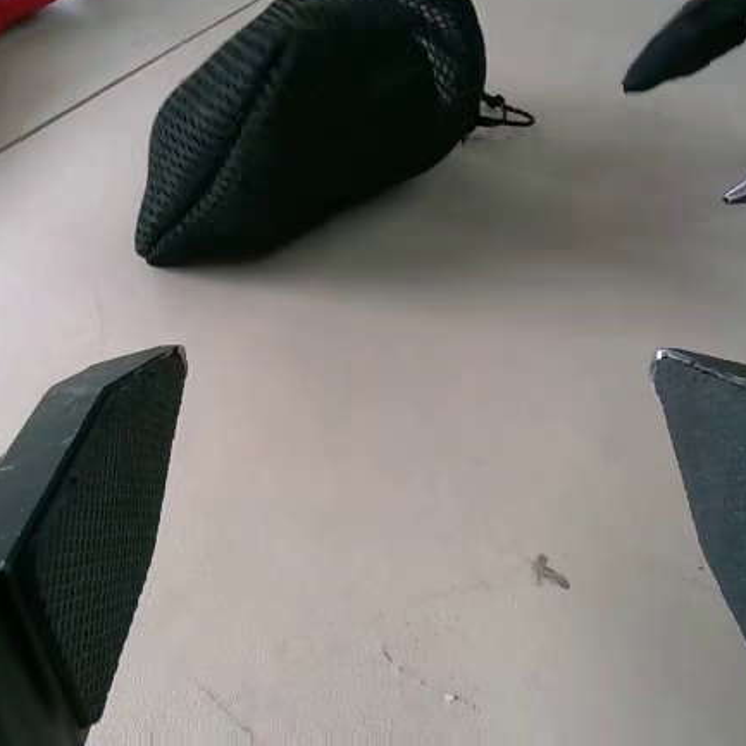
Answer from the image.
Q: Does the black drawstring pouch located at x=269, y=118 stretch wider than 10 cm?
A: nope
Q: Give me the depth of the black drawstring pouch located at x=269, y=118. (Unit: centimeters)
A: 18.6 cm
